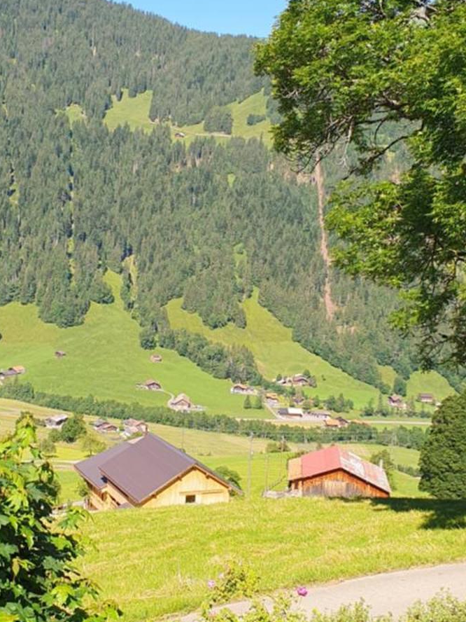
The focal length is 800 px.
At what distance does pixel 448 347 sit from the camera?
51.9 feet

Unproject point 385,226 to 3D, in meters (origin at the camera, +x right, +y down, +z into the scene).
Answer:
(2.69, -1.51, 14.28)

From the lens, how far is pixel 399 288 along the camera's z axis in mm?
14843

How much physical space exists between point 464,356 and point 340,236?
124 inches

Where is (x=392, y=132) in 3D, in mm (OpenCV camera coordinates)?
(3584, -4028, 18015)

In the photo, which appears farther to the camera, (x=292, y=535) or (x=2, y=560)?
(x=292, y=535)

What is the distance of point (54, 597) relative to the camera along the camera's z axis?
562 cm

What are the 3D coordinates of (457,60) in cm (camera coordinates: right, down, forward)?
(340, -381, 1218)

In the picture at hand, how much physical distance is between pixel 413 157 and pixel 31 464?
9.81 metres

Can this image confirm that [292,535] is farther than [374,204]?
Yes

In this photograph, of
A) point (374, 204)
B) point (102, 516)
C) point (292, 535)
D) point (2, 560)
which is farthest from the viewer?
point (102, 516)

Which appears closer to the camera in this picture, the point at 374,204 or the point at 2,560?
the point at 2,560

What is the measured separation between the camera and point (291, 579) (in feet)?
44.4

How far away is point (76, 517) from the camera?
238 inches

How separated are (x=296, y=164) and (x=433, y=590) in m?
8.65

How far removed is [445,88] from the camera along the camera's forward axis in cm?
1223

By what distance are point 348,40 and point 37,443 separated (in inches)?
401

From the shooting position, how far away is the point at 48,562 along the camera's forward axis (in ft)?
19.2

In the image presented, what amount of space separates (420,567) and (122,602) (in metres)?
5.04

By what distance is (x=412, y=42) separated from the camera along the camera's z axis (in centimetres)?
1352

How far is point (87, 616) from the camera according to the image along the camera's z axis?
5.88 m

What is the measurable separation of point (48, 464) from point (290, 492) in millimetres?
68426

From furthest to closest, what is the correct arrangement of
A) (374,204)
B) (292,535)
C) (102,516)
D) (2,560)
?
(102,516), (292,535), (374,204), (2,560)
